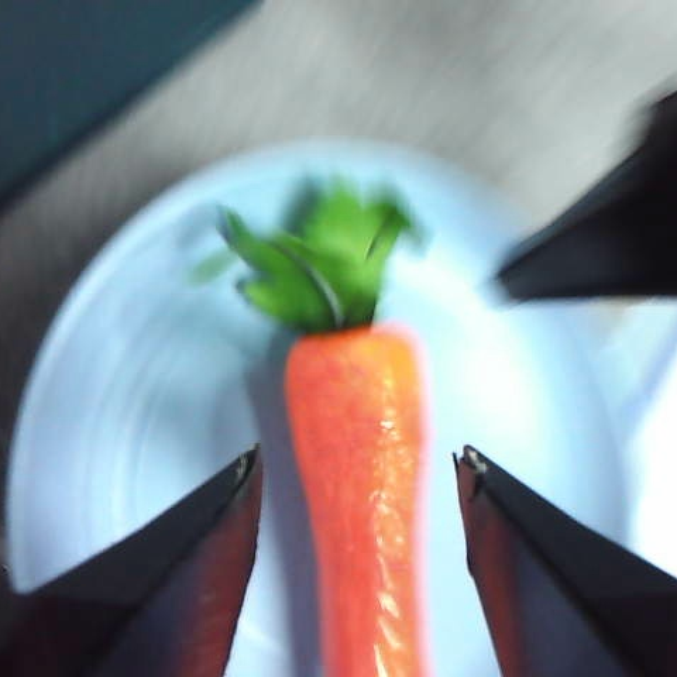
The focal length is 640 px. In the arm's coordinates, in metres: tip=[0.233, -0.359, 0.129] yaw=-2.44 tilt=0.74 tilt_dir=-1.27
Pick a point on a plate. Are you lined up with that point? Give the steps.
Plate: at (177, 344)
Spot straight below the gripper: (256, 505)
Offset right in the image ≈ -0.034 m
Offset up in the image ≈ 0.055 m
Image right, in the arm's axes = (cos(yaw), sin(yaw)) = (cos(-2.44), sin(-2.44)) = (-0.764, -0.645)
Image up, in the arm's axes = (-sin(yaw), cos(yaw)) = (0.645, -0.764)
Move = offset right × image right + offset up × image up = -0.034 × (-0.764, -0.645) + 0.055 × (0.645, -0.764) = (0.061, -0.020) m
Target = tip + move = (0.233, -0.359) + (0.061, -0.020) = (0.294, -0.379) m
Length of the move = √(0.061² + (-0.020)²) = 0.064 m
Lined up (within 0.02 m)? 0.064 ≥ 0.02, so no
